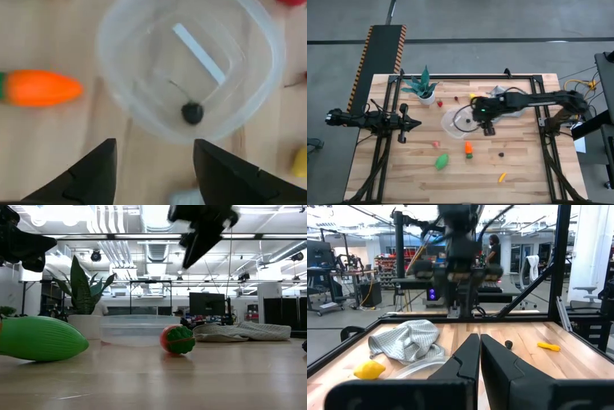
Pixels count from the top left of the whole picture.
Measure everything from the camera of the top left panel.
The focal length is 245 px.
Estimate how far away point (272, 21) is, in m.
0.302
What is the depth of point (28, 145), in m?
0.257
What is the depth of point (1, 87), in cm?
23.1
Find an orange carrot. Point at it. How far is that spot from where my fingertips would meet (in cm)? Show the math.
Where the fingertips would meet: at (162, 148), depth ≈ 10.9 cm
Orange carrot: at (35, 87), depth ≈ 23.2 cm
Ahead = object depth − fingertip depth = 23.2 − 10.9 = 12.3 cm
Right of the fingertips ≈ -10.9 cm
Down from the fingertips ≈ -3.8 cm
Distance = √(ahead² + right² + down²) = √(12.3² + (-10.9)² + (-3.8)²) = 16.9 cm
